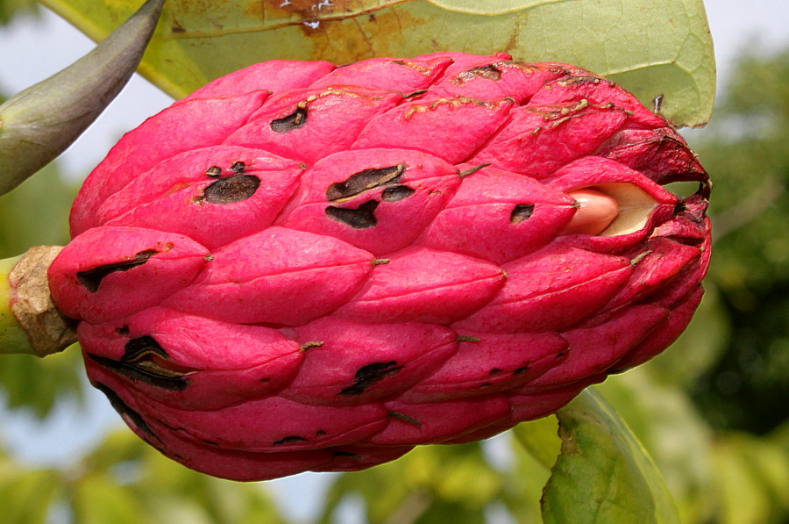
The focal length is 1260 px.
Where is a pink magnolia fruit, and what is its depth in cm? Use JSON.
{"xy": [375, 258], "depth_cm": 18.3}
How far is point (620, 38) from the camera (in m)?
0.237
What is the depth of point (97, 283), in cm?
19.1
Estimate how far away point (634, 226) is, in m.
0.194
